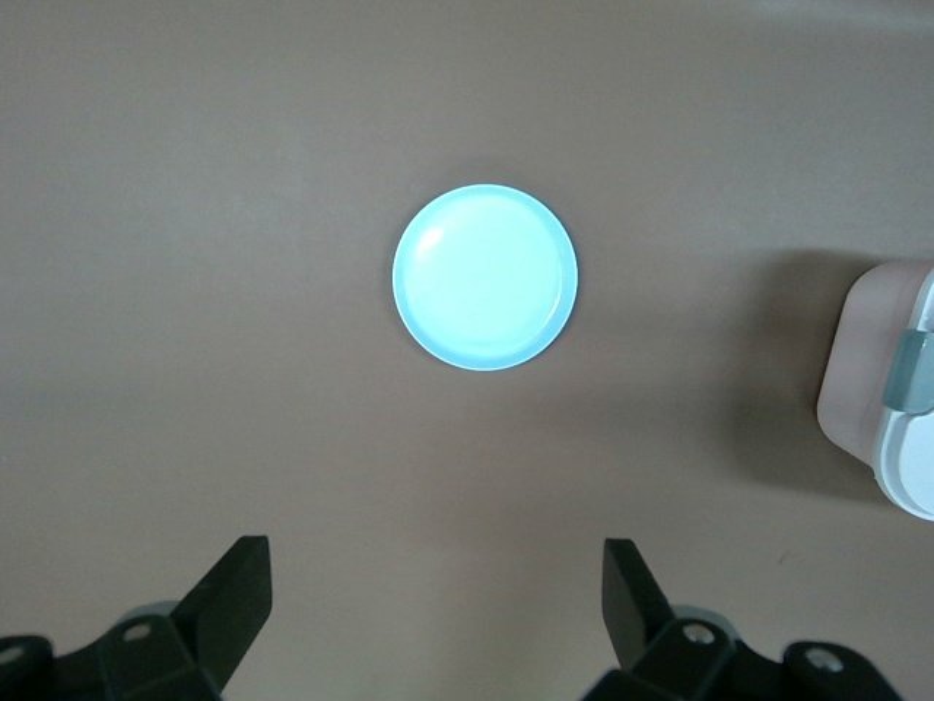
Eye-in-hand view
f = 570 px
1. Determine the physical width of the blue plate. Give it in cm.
18.9cm or so.
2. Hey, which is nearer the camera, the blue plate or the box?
Closer: the box
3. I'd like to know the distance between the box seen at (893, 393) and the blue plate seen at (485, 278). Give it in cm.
Roughly 36.5cm.
